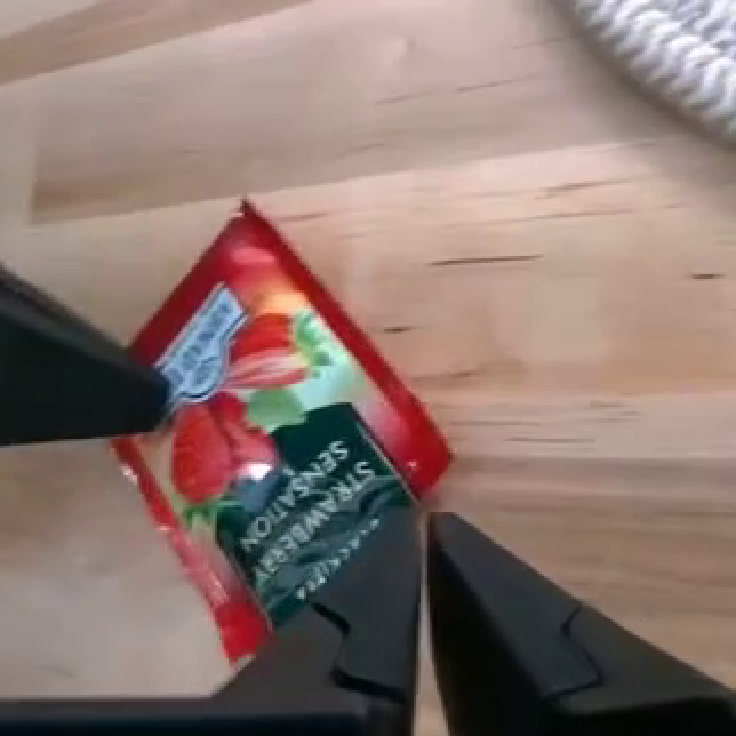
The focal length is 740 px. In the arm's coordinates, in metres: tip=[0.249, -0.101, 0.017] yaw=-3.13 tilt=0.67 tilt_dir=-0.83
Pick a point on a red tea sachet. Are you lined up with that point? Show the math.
Red tea sachet: pixel (298, 446)
Where the gripper would land if it went straight down: (497, 532)
Gap right in the image ≈ -0.038 m
Gap up in the image ≈ 0.016 m
Image right, in the arm's axes = (cos(yaw), sin(yaw)) = (cos(-3.13), sin(-3.13)) = (-1.000, -0.012)
Image up, in the arm's axes = (-sin(yaw), cos(yaw)) = (0.012, -1.000)
Move = gap right × image right + gap up × image up = -0.038 × (-1.000, -0.012) + 0.016 × (0.012, -1.000) = (0.038, -0.016) m
Goal = tip + move = (0.249, -0.101) + (0.038, -0.016) = (0.287, -0.117) m
Length of the move = √(0.038² + (-0.016)²) = 0.041 m
Lined up (within 0.02 m)? 0.041 ≥ 0.02, so no
